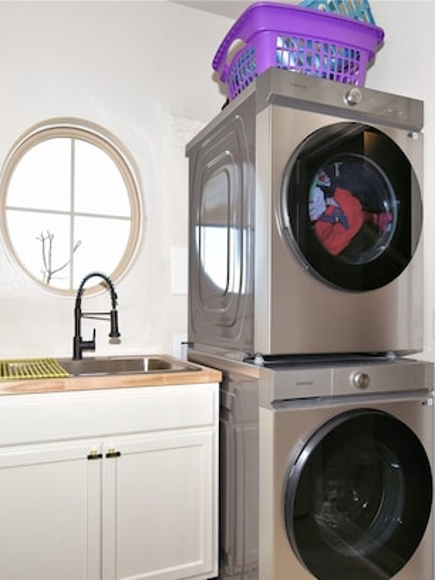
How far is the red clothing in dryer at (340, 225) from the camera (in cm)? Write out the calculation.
Endpoints: (355, 197), (323, 247)
True span ≈ 21.8 cm
Apparent span = √((355 - 323)² + (247 - 197)²) = 59 px
Focal length ≈ 450 px
Depth = focal length · true span / apparent span = 450 · 21.8 / 59 = 166.3 cm
